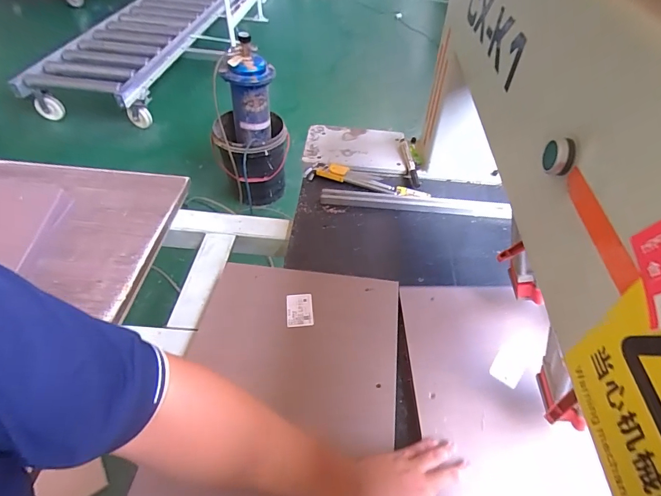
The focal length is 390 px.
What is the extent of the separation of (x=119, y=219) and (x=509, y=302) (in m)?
0.731

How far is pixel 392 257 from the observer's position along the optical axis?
0.729 meters

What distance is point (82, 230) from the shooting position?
761 mm

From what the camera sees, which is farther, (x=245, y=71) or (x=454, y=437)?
(x=245, y=71)

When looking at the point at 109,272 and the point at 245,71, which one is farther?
the point at 245,71

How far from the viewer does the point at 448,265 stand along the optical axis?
2.327 ft

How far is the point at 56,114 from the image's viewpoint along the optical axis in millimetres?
2324

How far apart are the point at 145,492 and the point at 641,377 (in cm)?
49.6

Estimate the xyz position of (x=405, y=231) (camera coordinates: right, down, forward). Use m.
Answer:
(0.156, -0.034, 0.783)

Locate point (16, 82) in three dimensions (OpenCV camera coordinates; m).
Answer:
(-1.534, -0.816, 2.082)

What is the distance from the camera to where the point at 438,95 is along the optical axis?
825 mm

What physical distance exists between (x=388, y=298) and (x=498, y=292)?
192 millimetres

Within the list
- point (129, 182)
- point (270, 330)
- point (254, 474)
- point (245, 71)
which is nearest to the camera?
point (254, 474)

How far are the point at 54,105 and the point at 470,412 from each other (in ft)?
8.535

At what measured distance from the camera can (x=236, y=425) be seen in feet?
1.140

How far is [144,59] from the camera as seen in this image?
2281mm

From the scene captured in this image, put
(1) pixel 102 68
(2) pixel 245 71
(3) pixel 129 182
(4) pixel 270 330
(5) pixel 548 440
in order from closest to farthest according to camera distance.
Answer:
(5) pixel 548 440, (4) pixel 270 330, (3) pixel 129 182, (2) pixel 245 71, (1) pixel 102 68

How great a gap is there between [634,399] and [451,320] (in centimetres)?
42.3

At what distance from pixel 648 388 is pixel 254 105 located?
1708mm

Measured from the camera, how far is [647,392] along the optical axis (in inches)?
7.76

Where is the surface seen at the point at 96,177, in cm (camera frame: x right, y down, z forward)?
(-48.2, -14.7, 86.1)

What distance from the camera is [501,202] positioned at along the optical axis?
83.0 centimetres

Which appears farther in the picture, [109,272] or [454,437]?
[109,272]
